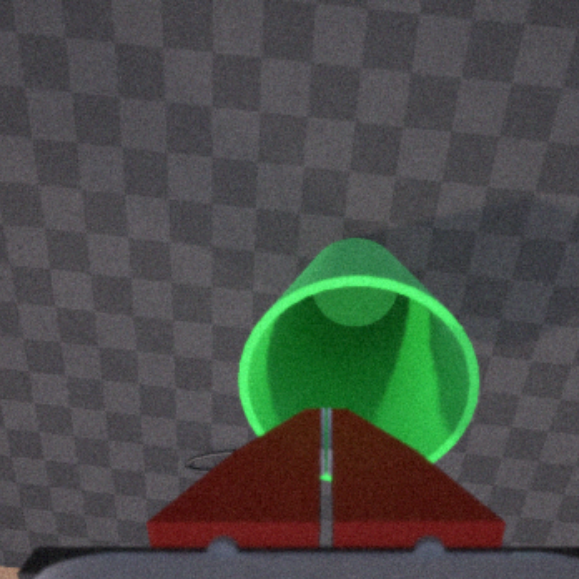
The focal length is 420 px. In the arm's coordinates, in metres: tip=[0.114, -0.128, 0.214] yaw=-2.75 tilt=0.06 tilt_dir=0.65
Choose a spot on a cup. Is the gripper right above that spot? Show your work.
Cup: at (361, 351)
Going straight down, the gripper lands at: (338, 290)
Error right in the image ~ 0.013 m
Error up in the image ~ -0.025 m
Image right, in the arm's axes = (cos(yaw), sin(yaw)) = (cos(-2.75), sin(-2.75)) = (-0.924, -0.382)
Image up, in the arm's axes = (-sin(yaw), cos(yaw)) = (0.382, -0.924)
Move = error right * image right + error up * image up = 0.013 * (-0.924, -0.382) + (-0.025) * (0.382, -0.924) = (-0.022, 0.018) m
New position = tip + move = (0.114, -0.128) + (-0.022, 0.018) = (0.092, -0.110) m
Distance to move = sqrt((-0.022)**2 + 0.018**2) = 0.028 m
Lined up (within 0.02 m)? 0.028 >= 0.02, so no
